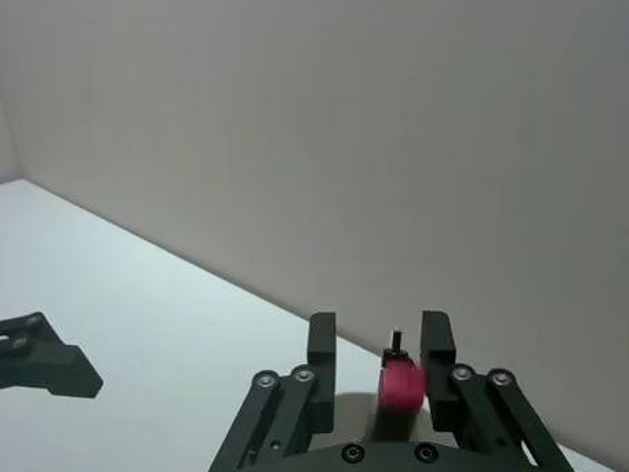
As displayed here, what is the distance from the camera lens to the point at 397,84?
1.177 feet

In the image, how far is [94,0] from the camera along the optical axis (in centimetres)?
57.4

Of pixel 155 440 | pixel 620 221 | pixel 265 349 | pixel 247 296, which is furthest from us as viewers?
pixel 247 296

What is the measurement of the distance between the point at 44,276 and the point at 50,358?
46.2 cm

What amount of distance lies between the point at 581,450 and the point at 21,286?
1.781ft

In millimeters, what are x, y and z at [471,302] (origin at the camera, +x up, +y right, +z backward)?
(-47, 111, -381)

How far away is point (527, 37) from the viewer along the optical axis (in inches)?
11.44

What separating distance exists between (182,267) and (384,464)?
51.9 cm

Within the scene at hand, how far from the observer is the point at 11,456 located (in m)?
0.378

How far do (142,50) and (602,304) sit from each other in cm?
47.4

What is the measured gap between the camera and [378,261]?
16.88 inches

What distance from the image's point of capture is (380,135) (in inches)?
15.12

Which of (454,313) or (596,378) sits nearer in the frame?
(596,378)

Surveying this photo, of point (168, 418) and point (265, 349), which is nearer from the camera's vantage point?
point (168, 418)

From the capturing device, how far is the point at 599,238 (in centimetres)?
30.3

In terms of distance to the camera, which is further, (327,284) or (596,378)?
(327,284)

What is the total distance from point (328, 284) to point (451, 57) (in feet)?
0.752

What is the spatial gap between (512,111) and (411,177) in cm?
8.9

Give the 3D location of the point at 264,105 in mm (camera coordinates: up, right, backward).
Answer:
(110, -42, -456)

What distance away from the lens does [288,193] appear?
0.474 meters

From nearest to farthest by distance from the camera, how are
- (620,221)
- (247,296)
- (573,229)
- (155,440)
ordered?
(620,221) → (573,229) → (155,440) → (247,296)

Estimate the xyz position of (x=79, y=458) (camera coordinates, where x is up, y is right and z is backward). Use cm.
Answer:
(-14.8, -15.6, -37.3)

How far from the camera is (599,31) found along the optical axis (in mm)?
265
